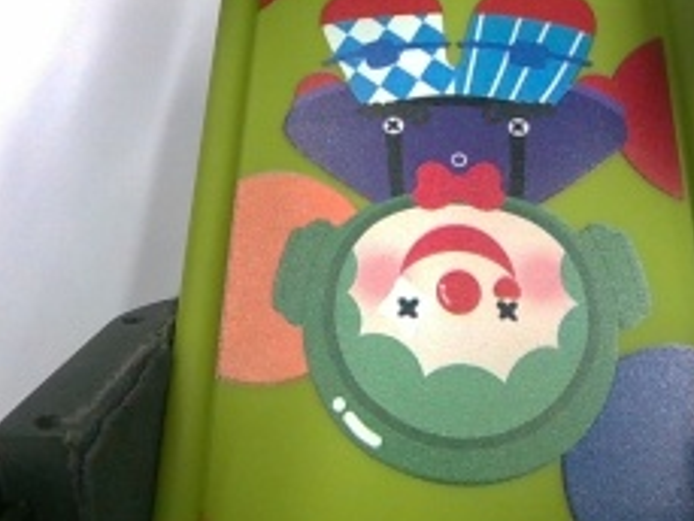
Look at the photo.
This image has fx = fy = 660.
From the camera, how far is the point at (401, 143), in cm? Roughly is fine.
8
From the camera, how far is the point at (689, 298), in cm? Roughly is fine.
7
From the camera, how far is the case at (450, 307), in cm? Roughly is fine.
7
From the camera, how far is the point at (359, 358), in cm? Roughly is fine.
7
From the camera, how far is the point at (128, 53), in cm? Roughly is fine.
21
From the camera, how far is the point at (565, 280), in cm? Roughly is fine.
7
